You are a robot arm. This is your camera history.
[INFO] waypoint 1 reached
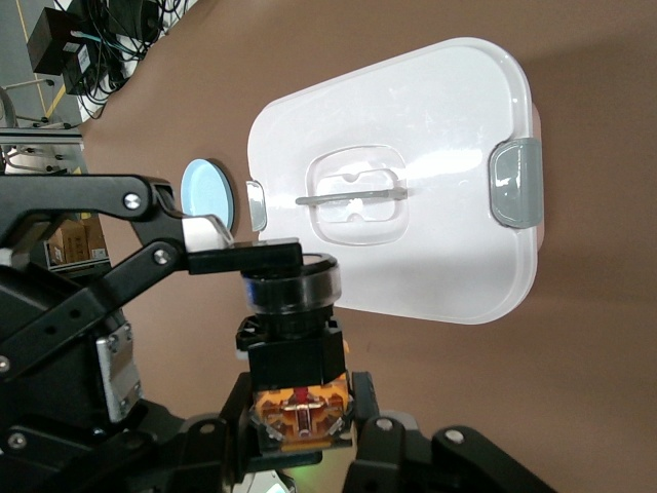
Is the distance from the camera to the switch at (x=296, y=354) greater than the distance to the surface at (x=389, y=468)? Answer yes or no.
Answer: yes
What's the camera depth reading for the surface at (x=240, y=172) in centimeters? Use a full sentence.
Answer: From the lens, the surface at (x=240, y=172) is about 75.9 centimetres away.
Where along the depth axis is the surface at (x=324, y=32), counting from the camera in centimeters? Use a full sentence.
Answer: In camera coordinates, the surface at (x=324, y=32) has a depth of 57.3 centimetres.
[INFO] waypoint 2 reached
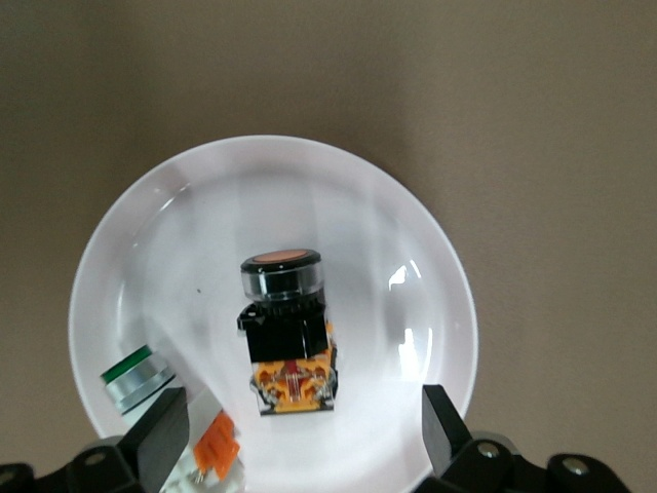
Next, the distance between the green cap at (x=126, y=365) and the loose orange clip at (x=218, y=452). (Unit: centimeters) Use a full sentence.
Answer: The real-world distance between the green cap at (x=126, y=365) and the loose orange clip at (x=218, y=452) is approximately 5.6 centimetres.
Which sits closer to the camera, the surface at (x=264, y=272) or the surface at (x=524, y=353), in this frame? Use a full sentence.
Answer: Of the surface at (x=524, y=353) and the surface at (x=264, y=272), the one nearer the lens is the surface at (x=264, y=272).
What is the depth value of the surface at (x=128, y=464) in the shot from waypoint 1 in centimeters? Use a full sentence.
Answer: The surface at (x=128, y=464) in the shot from waypoint 1 is at a depth of 10.1 centimetres.
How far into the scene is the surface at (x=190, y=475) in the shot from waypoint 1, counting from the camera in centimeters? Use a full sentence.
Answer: The estimated depth of the surface at (x=190, y=475) in the shot from waypoint 1 from the camera is 8.9 centimetres.
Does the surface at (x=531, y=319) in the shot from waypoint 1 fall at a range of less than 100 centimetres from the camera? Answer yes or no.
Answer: yes
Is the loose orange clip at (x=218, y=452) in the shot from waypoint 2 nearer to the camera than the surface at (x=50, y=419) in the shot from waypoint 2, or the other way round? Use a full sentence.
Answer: Measured from the camera, the closer of the surface at (x=50, y=419) in the shot from waypoint 2 and the loose orange clip at (x=218, y=452) in the shot from waypoint 2 is the loose orange clip at (x=218, y=452) in the shot from waypoint 2.
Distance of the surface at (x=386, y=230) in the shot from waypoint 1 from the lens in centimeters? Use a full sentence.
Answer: The camera depth at the surface at (x=386, y=230) in the shot from waypoint 1 is 38.4 centimetres.
